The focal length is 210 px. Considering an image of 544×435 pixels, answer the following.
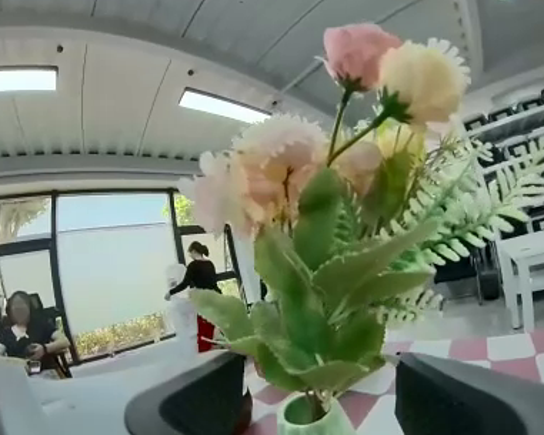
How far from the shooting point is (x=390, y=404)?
0.593 feet

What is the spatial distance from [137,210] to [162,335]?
5.952 feet

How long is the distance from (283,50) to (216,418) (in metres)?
2.422

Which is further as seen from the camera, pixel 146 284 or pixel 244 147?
pixel 146 284

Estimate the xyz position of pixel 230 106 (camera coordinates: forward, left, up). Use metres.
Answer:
(1.969, 0.406, 1.034)

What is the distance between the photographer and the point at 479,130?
154.5 cm

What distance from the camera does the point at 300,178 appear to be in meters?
0.108

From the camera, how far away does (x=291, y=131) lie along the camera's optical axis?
110 mm

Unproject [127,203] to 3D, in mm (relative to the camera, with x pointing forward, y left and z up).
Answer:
(3016, 2115, 248)

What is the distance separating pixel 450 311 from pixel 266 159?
2.769 m

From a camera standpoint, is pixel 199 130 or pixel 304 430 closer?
pixel 304 430

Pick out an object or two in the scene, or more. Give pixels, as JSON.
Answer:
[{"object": "flowers", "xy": [336, 174]}]

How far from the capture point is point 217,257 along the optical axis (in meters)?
3.624

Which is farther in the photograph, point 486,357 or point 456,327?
point 456,327

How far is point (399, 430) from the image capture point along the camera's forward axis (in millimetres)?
136

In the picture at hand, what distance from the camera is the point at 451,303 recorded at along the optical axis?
193.6 centimetres

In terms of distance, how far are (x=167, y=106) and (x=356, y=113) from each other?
241.6 cm

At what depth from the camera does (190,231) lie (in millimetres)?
3441
